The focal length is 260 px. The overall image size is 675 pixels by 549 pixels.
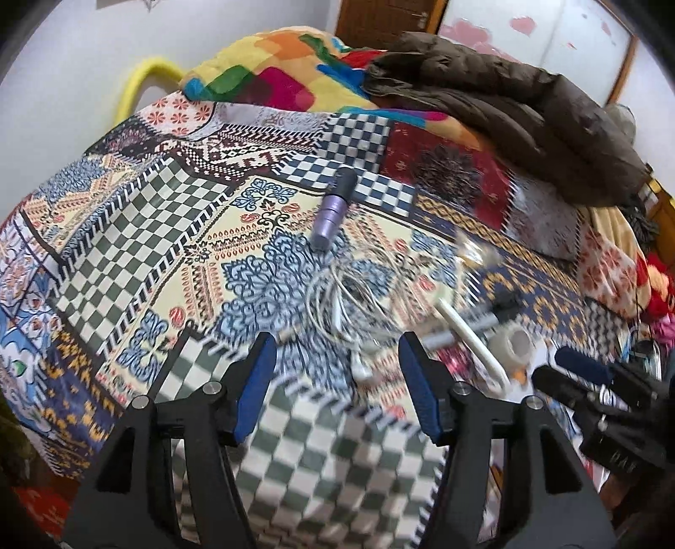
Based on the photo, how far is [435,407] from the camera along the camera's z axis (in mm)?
69

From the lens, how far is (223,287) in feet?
0.58

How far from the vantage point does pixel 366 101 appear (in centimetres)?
42.1

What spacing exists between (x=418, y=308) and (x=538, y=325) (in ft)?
0.47

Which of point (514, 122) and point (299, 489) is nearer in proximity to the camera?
point (299, 489)

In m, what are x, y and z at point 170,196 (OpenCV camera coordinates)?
(-0.176, -0.079, 0.223)

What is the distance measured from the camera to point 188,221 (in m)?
0.21

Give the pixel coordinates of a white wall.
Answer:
[63,63]

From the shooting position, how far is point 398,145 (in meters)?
0.34

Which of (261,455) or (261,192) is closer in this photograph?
(261,455)

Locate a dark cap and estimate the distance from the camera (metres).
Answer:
[343,183], 0.222 metres

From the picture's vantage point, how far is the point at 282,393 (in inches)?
5.56

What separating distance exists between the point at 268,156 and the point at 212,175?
73 millimetres

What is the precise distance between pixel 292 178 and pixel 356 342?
186 millimetres

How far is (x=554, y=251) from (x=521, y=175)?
133 millimetres

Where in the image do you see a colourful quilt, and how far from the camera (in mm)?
(274, 72), 396 mm

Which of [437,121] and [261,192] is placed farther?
[437,121]

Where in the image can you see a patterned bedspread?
(139,220)

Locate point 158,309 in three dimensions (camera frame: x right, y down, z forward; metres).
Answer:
(-0.132, 0.027, 0.157)

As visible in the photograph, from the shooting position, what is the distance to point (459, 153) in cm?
31.9

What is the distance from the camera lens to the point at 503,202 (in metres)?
0.32
